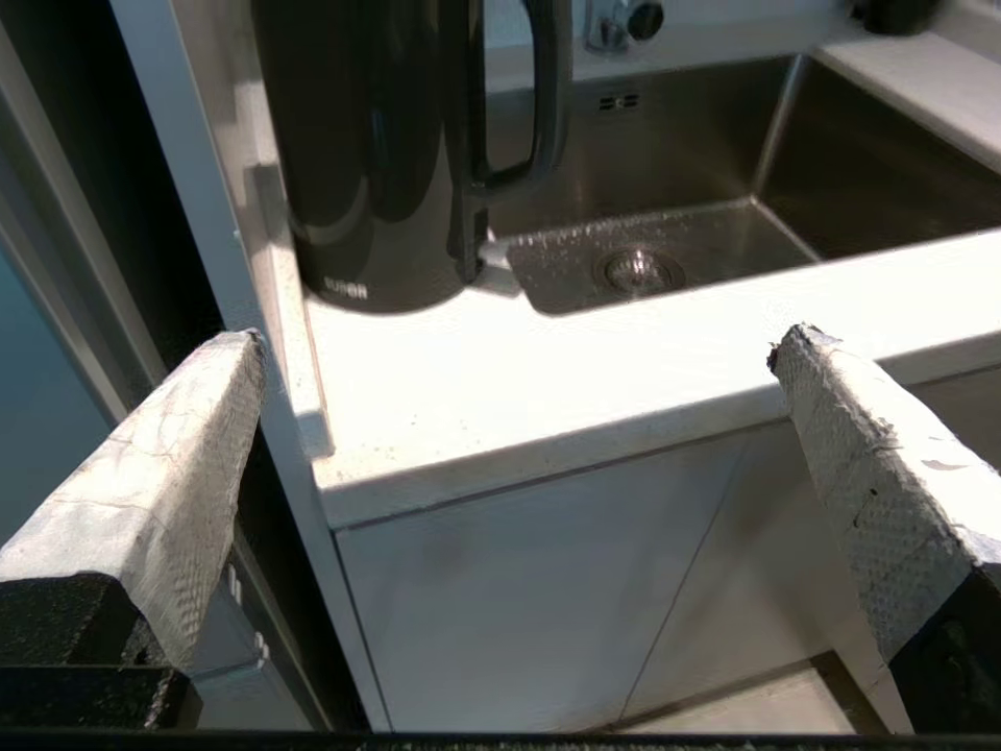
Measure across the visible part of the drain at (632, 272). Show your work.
Real size: about 11.0 cm
Opposite edges: (596, 276), (679, 268)
Apparent size = sqrt((679 - 596)^2 + (276 - 268)^2) = 83 px
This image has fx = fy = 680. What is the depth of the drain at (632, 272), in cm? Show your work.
Depth = focal length * real size / apparent size = 680 * 11.0 / 83 = 90.1 cm
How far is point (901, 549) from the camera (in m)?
0.09
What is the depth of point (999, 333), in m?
0.47
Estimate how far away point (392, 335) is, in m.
0.47
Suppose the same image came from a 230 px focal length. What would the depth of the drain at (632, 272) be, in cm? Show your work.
Depth = focal length * real size / apparent size = 230 * 11.0 / 83 = 30.5 cm
